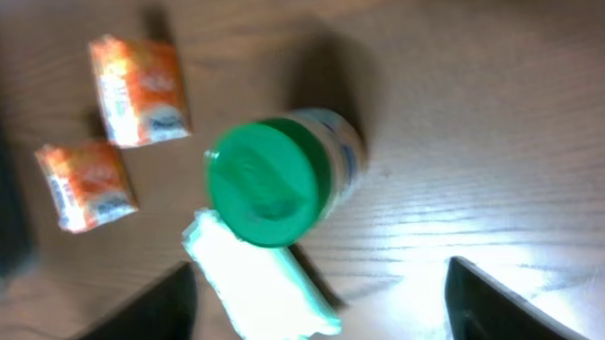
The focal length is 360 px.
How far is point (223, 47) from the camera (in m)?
0.275
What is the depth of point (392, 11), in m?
0.220
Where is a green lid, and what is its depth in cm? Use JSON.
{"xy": [267, 162], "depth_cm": 17.9}
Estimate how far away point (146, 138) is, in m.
0.265
